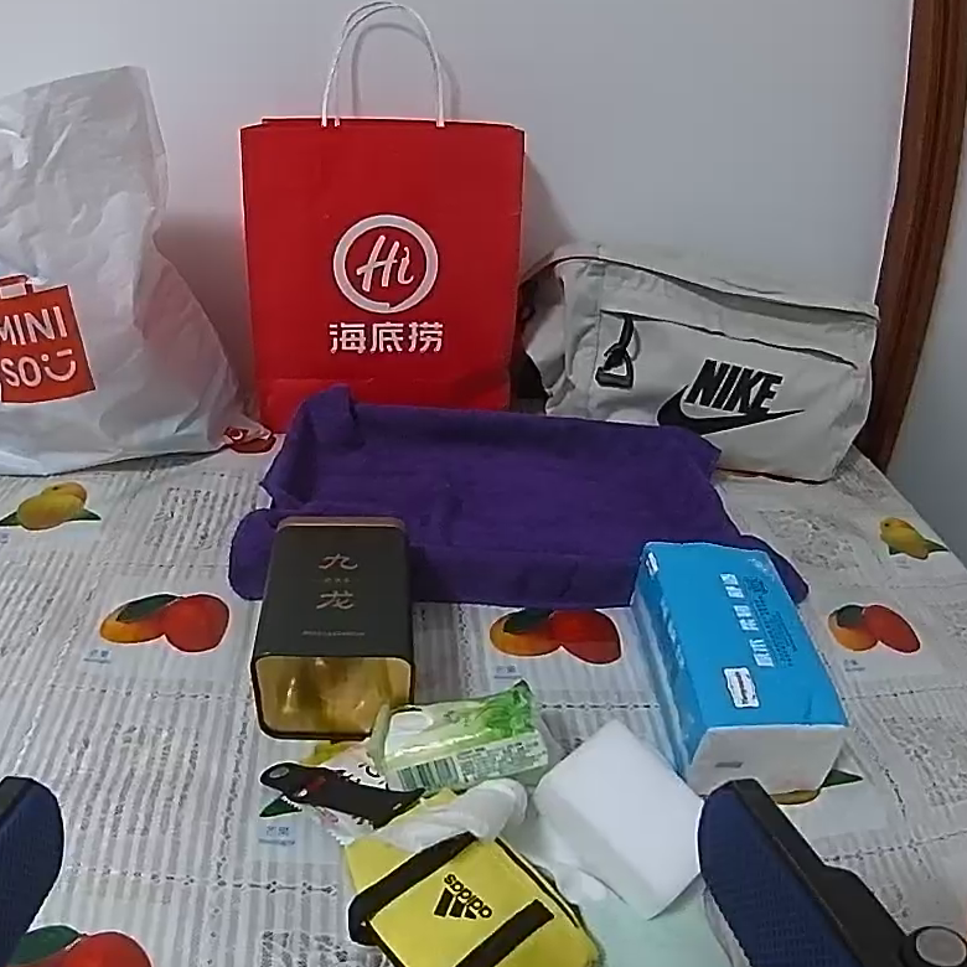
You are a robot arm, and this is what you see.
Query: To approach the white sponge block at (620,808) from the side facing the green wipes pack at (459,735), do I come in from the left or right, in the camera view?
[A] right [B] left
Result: [B]
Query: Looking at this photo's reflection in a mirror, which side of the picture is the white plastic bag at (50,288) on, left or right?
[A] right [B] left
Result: [A]
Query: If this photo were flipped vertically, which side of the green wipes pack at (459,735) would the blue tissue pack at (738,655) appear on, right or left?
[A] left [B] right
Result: [B]
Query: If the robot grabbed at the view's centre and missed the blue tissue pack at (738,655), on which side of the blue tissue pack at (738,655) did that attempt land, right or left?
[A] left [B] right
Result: [A]
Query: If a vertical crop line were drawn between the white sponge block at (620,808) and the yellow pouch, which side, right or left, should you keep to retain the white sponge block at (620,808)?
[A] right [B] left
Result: [A]
